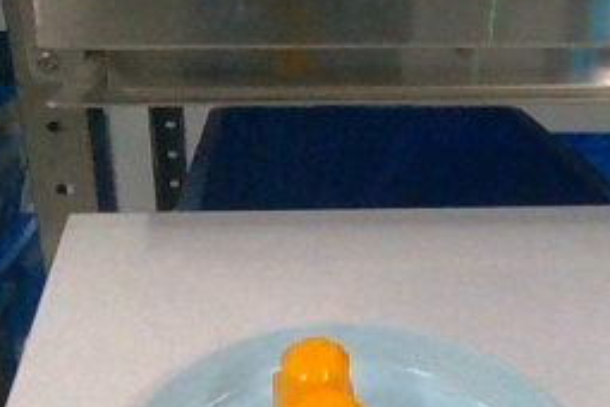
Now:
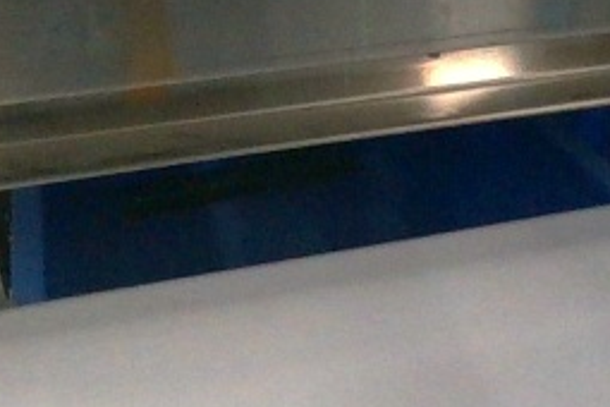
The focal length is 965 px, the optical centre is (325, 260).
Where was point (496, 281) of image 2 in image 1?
[509, 234]
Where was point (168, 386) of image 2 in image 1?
[260, 261]
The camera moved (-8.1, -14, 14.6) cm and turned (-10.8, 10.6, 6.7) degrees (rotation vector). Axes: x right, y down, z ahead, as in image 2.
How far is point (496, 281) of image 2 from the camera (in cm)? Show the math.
In image 1: (509, 234)
Lens distortion: small
With the camera's turn undone = (509, 234) rotated by (10.8, -10.6, -6.7) degrees = (315, 40)
Shift in y = 40 - 281 = -241 px
Pixels from centre = 40 - 260 = -220 px
Depth = (focal length * move down - pixels from centre * move ahead) / shift = (965 * (-14) - (-220) * 14.6) / (-241) = (-13510 - (-3212)) / (-241) = -10298 / (-241) = 42.7 cm
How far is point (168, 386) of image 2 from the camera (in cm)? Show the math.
In image 1: (260, 261)
Lens distortion: small
With the camera's turn undone = (260, 261) rotated by (10.8, -10.6, -6.7) degrees = (63, 93)
Shift in y = 93 - 386 = -293 px
Pixels from centre = 93 - 260 = -167 px
Depth = (focal length * move down - pixels from centre * move ahead) / shift = (965 * (-14) - (-167) * 14.6) / (-293) = (-13510 - (-2438.2)) / (-293) = -11071.8 / (-293) = 37.8 cm
